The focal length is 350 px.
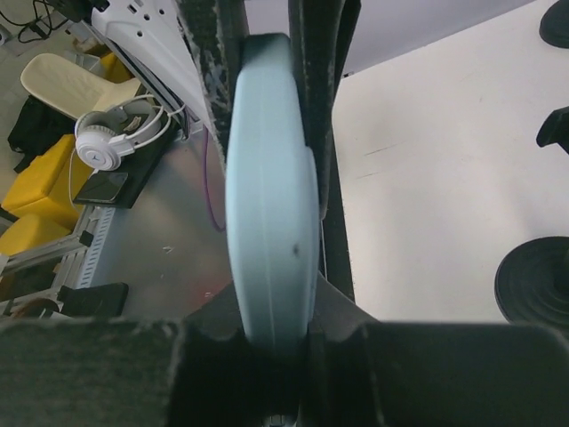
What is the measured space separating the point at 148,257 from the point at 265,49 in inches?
24.13

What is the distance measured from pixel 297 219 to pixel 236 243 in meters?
0.011

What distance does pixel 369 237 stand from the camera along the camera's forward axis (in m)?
0.451

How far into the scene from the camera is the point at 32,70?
1.922m

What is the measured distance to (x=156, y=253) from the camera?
2.031 ft

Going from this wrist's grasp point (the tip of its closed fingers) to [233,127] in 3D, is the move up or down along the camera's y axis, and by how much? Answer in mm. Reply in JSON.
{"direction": "up", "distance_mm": 34}

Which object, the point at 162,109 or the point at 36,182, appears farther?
the point at 36,182

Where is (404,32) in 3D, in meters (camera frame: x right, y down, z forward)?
(0.227, -0.356, 0.660)

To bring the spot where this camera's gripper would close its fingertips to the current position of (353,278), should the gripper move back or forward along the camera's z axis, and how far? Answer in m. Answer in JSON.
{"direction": "forward", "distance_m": 0.282}

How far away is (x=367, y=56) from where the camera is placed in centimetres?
69.9

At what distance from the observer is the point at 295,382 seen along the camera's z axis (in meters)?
0.076

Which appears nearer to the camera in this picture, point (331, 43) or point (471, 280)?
point (331, 43)

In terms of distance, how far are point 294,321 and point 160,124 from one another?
82.4 centimetres

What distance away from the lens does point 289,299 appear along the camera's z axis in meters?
0.062

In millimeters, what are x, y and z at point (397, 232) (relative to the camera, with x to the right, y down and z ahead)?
(141, 18, 437)

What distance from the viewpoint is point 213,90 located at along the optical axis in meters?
0.070

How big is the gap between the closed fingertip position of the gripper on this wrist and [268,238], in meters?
0.093

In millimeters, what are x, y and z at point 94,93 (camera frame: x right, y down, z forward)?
(-1209, -787, 2178)

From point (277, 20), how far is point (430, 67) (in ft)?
0.962

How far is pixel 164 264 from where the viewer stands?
593 millimetres

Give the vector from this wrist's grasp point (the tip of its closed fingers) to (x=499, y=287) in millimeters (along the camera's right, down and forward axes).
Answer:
(216, 52, 196)

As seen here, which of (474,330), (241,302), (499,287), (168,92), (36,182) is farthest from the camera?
(36,182)

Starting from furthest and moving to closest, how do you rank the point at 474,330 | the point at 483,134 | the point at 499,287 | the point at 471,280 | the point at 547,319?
1. the point at 483,134
2. the point at 471,280
3. the point at 499,287
4. the point at 547,319
5. the point at 474,330

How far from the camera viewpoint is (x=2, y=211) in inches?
86.94

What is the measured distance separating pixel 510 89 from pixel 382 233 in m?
0.273

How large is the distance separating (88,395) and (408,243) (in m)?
0.427

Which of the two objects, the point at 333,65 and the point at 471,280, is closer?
the point at 333,65
